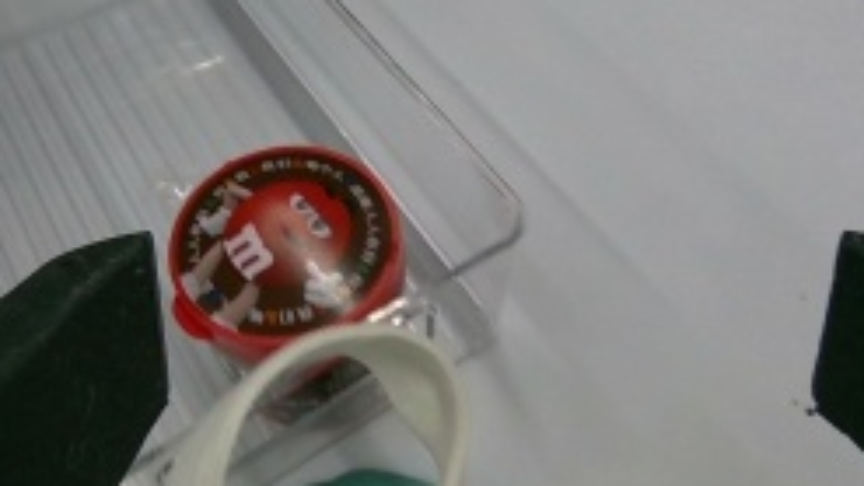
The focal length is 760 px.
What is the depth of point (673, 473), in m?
0.250
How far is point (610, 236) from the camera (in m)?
0.299
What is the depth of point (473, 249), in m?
0.295
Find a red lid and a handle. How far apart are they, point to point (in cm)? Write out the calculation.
Red lid: pixel (285, 243), depth ≈ 20.6 cm
Handle: pixel (393, 351), depth ≈ 19.3 cm
Gap across the image ≈ 4.0 cm
Depth gap = 20.6 - 19.3 = 1.3 cm
Total distance = √(gap across the image² + depth gap²) = √(4.0² + 1.3²) = 4.2 cm
